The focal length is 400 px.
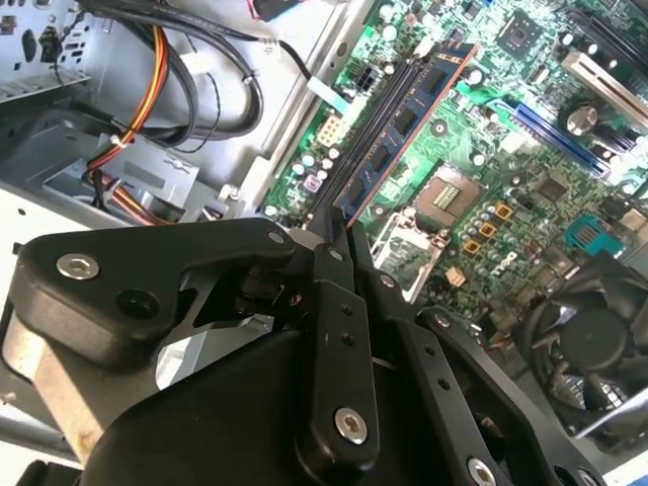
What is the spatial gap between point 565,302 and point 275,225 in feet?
0.833

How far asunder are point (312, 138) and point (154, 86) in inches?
4.21

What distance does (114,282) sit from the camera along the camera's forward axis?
0.228 ft

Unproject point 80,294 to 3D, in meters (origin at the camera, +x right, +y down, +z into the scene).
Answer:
(-0.039, 0.008, 0.064)

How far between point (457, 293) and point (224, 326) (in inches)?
11.29

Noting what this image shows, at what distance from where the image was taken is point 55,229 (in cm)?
15.6

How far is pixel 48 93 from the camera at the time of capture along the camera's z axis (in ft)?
0.734

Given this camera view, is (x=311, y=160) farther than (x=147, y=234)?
Yes

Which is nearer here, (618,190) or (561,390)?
(561,390)

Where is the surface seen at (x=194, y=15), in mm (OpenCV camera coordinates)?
(-75, -133, 233)

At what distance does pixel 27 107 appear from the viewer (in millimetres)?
209

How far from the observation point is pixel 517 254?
33.4 cm

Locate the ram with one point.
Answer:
(410, 115)

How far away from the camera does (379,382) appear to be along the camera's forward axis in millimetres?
84

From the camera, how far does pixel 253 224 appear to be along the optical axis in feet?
0.363

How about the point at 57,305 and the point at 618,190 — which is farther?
the point at 618,190

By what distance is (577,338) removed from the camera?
0.263 meters

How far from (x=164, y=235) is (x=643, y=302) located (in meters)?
0.273
